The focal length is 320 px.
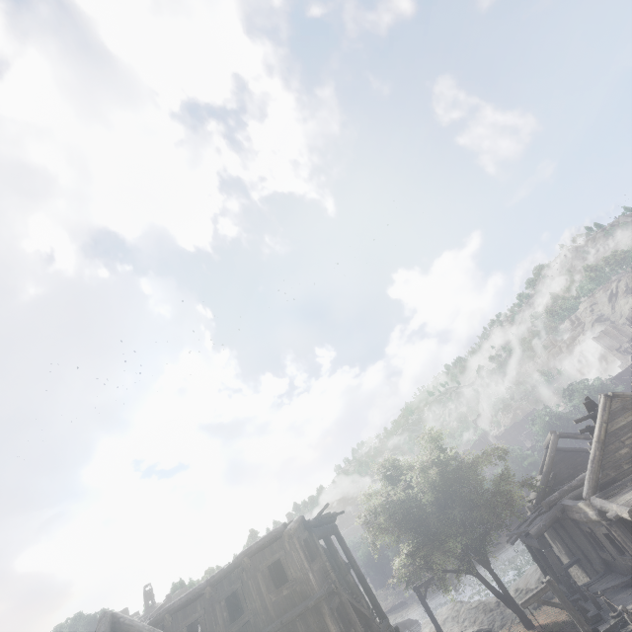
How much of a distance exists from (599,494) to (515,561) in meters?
41.1

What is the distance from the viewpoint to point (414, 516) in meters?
22.3

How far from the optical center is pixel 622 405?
15453 millimetres

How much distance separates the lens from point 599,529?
46.6 feet

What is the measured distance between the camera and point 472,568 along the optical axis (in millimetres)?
23250

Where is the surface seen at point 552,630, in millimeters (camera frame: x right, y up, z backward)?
(14232, -18926, -19016)

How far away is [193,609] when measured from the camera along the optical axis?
566 inches

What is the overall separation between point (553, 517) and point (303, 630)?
14.4 meters

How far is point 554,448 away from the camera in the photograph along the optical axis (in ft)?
74.6

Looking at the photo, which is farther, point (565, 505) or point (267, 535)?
point (565, 505)

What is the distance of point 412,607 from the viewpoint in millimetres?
45531

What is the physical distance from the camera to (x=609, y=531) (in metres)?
13.5

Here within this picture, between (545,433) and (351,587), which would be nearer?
(351,587)

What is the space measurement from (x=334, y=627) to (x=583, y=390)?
68.1m

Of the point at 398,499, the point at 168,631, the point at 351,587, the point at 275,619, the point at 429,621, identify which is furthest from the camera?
the point at 429,621

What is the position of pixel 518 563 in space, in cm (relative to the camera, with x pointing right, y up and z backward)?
(2697, -3288, -4200)

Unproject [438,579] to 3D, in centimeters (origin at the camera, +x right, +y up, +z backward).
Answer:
(891, -1906, -2289)

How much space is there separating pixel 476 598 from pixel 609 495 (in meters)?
38.5

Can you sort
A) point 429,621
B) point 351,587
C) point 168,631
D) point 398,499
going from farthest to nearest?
1. point 429,621
2. point 398,499
3. point 351,587
4. point 168,631

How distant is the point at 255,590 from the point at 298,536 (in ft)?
8.78

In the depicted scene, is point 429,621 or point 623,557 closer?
point 623,557

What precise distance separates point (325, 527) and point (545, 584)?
1028cm

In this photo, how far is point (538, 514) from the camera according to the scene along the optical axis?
18859mm
